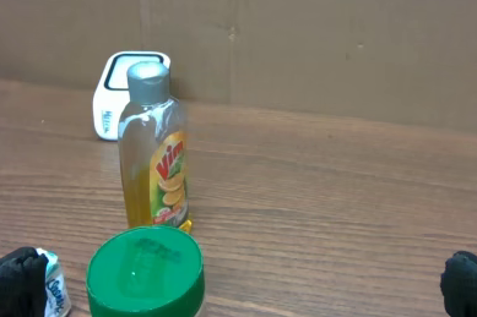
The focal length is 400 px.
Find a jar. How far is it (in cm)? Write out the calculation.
Location: (144, 278)
Edge pixels: (87, 286), (204, 286)
Size in the image = 204 - 87 = 117 px
Physical size ~ 6.0 cm
Distance = focal length * physical size / size in the image = 400 * 6.0 / 117 = 20.5 cm
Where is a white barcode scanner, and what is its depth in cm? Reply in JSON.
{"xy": [112, 94], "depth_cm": 51.2}
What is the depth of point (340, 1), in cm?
55.9
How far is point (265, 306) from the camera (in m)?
0.303
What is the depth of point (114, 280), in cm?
21.1
